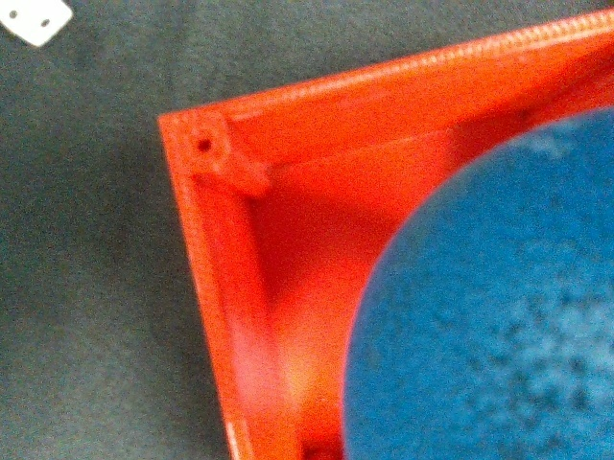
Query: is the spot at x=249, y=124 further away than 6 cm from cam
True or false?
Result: True
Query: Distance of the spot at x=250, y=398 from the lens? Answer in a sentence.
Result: The camera is 11.2 cm from the spot at x=250, y=398.
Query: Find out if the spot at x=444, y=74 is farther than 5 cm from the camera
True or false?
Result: True
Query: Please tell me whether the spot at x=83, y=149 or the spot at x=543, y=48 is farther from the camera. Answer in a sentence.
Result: It would be the spot at x=83, y=149.
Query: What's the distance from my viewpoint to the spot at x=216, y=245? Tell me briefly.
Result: Estimated at 11.0 cm.
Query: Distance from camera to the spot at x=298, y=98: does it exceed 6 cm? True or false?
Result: True
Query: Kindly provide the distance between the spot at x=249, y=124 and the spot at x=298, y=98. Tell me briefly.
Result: Close to 1.3 cm.
